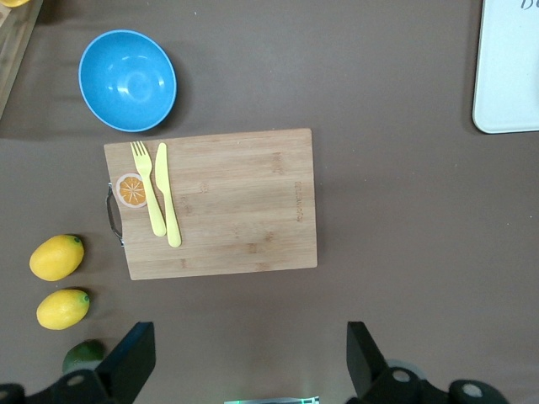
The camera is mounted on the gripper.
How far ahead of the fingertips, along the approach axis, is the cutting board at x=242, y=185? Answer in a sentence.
The cutting board at x=242, y=185 lies ahead of the gripper tips, along the gripper axis, by 0.375 m.
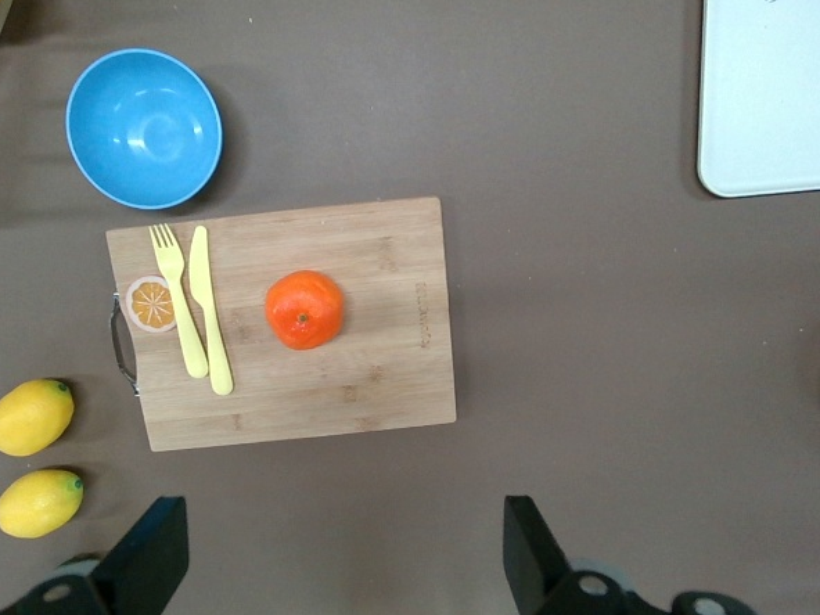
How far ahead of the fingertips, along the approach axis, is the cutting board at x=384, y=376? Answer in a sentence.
The cutting board at x=384, y=376 lies ahead of the gripper tips, along the gripper axis, by 0.394 m.
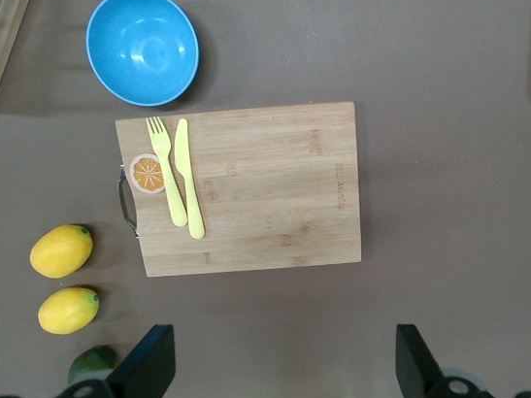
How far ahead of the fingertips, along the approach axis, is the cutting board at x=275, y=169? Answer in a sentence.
The cutting board at x=275, y=169 lies ahead of the gripper tips, along the gripper axis, by 0.376 m.
